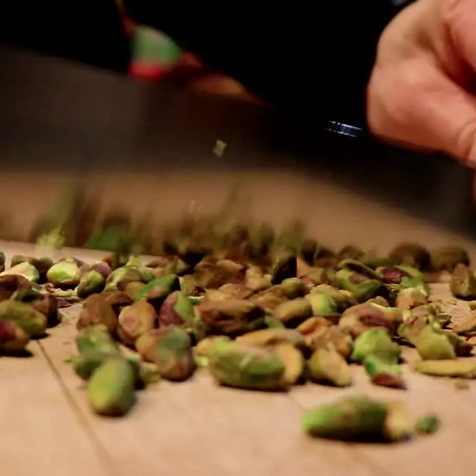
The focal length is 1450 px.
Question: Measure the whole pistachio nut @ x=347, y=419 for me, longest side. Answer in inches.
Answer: Roughly 0.7 in.

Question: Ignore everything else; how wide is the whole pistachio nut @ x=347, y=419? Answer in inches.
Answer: That'd be about 0.3 in.

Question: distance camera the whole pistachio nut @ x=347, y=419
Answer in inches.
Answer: Close to 11.4 in.

